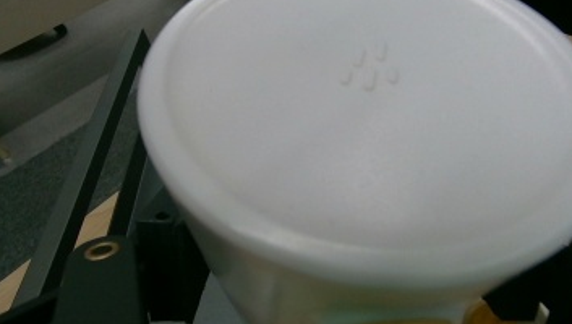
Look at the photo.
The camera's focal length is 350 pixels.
proximity winner the lid at pixel (376,117) vs the surface at (57,42) ... The lid at pixel (376,117)
depth reading for the surface at (107,272) ... 6.7 centimeters
the surface at (21,128) z-depth ... 149.6 centimeters
direct distance the lid at pixel (376,117)–the surface at (21,128) ... 183.8 centimeters
range to the surface at (145,18) ... 188.8 centimeters
d(the surface at (57,42), the surface at (145,18)) ... 45.9 centimeters
